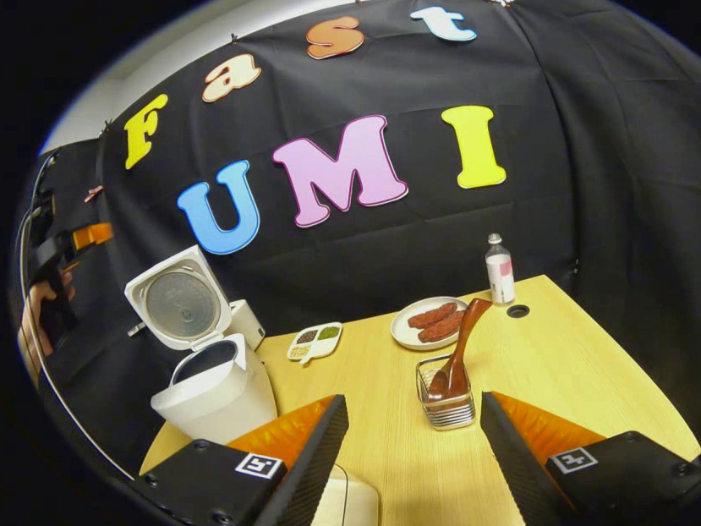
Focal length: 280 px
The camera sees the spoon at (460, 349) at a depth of 34.0cm.
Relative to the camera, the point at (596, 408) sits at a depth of 19.9cm.
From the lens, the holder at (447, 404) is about 29.2cm away.
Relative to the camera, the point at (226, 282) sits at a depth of 92.3cm.
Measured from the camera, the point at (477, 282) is 81.0cm away.
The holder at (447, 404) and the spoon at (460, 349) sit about 9.2cm from each other.
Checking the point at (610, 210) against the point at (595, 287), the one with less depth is the point at (610, 210).
